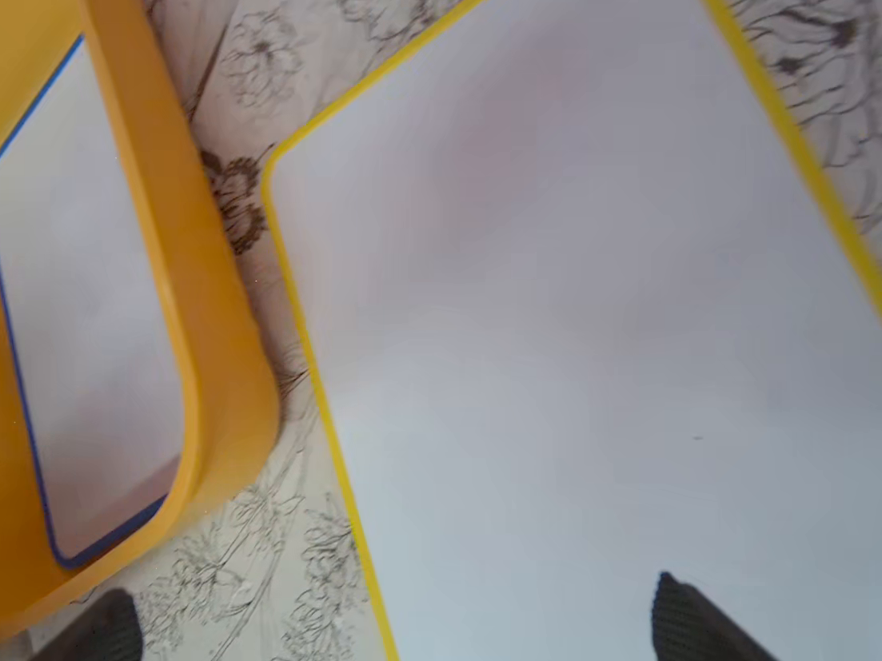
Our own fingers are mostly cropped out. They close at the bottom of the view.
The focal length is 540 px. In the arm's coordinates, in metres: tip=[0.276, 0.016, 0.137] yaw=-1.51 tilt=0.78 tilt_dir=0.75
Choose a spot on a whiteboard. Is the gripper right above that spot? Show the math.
Whiteboard: pixel (613, 375)
Going straight down, the gripper lands at: (577, 494)
Error right in the image ≈ 0.014 m
Error up in the image ≈ 0.042 m
Image right, in the arm's axes = (cos(yaw), sin(yaw)) = (cos(-1.51), sin(-1.51)) = (0.061, -0.998)
Image up, in the arm's axes = (-sin(yaw), cos(yaw)) = (0.998, 0.061)
Move = error right * image right + error up * image up = 0.014 * (0.061, -0.998) + 0.042 * (0.998, 0.061) = (0.043, -0.011) m
Goal = tip + move = (0.276, 0.016) + (0.043, -0.011) = (0.319, 0.005) m
Distance to move = sqrt(0.043^2 + (-0.011)^2) = 0.044 m
Lined up (within 0.02 m)? 0.044 >= 0.02, so no
